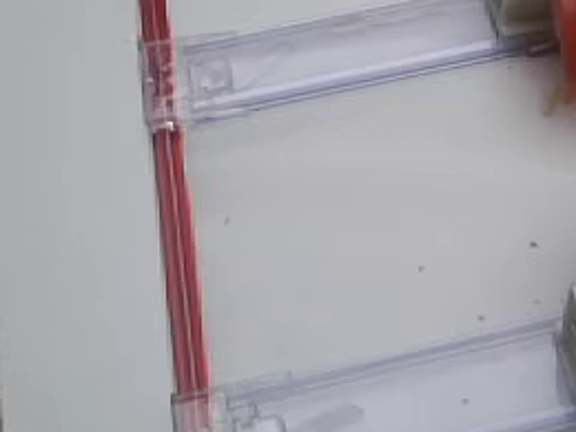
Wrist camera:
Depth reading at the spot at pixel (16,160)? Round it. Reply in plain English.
The spot at pixel (16,160) has a depth from the camera of 0.40 m.
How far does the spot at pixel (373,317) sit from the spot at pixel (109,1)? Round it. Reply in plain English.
A string stretched from the spot at pixel (109,1) to the spot at pixel (373,317) would measure 0.17 m.
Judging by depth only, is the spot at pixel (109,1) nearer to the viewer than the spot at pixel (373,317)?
No.
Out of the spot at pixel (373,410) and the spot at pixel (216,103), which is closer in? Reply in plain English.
Comparing the spot at pixel (373,410) and the spot at pixel (216,103), the smaller distance from the camera belongs to the spot at pixel (373,410).
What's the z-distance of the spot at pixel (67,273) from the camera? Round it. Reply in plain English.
From the viewpoint of this photo, the spot at pixel (67,273) is 0.38 m away.
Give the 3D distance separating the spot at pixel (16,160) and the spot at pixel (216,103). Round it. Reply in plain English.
The distance from the spot at pixel (16,160) to the spot at pixel (216,103) is 0.07 m.
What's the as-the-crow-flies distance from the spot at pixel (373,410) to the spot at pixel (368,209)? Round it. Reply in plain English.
The vector from the spot at pixel (373,410) to the spot at pixel (368,209) has a length of 0.07 m.
